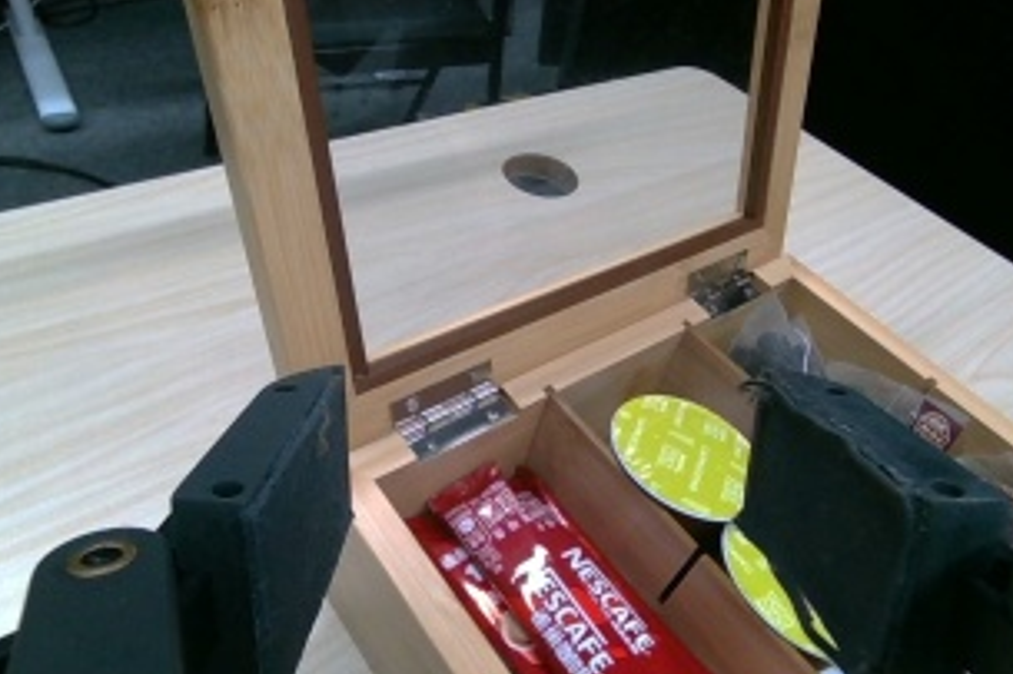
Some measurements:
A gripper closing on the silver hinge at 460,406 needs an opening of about 20 millimetres.
